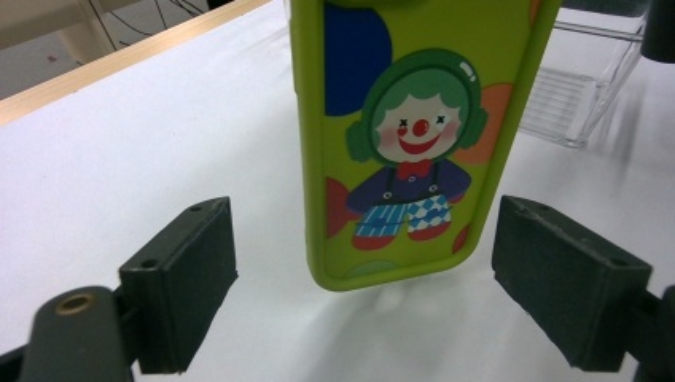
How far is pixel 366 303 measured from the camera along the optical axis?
0.168 meters

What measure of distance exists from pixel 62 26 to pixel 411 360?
1688 millimetres

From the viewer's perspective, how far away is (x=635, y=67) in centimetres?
29.7

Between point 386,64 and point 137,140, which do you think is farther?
point 137,140

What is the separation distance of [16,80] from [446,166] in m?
2.146

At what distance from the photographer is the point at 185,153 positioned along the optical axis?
0.247m

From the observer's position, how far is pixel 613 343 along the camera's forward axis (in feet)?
0.219

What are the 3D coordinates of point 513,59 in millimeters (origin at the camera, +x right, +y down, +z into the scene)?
(55, -41, 107)

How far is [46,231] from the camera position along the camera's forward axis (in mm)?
203

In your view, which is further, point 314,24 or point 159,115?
point 159,115

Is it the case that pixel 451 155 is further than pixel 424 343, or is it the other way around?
pixel 424 343

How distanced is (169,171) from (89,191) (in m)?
0.051

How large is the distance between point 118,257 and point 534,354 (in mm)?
214

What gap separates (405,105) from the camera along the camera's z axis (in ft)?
0.348

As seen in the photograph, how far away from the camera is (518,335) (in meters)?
0.156

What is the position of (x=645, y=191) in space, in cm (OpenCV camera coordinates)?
(18.5, 0.0, 20.6)

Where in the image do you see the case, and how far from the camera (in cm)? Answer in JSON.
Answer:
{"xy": [581, 104], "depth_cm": 25.9}

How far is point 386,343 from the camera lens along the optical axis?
0.156 metres
